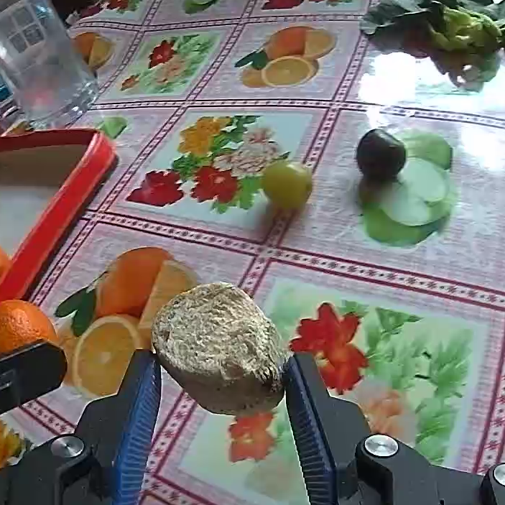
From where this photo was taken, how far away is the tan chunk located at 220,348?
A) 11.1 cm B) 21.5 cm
A

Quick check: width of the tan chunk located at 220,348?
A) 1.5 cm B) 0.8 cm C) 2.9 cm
C

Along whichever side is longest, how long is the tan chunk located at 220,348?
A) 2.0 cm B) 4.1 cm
B

